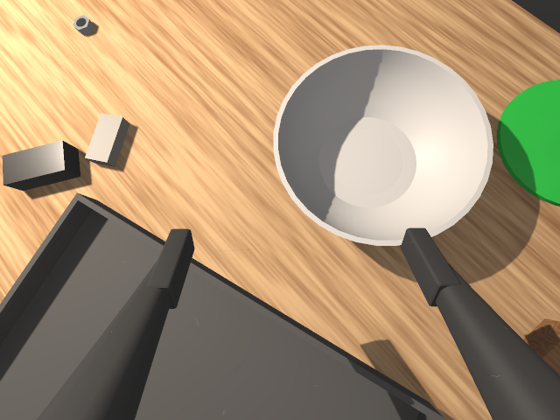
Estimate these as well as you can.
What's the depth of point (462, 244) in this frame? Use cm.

20.2 centimetres

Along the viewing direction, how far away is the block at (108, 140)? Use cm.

22.7 centimetres

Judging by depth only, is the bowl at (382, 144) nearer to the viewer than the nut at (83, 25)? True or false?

true

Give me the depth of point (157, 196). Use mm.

225 millimetres

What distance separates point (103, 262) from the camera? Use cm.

21.5 centimetres

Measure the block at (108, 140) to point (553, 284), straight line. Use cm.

32.0 centimetres

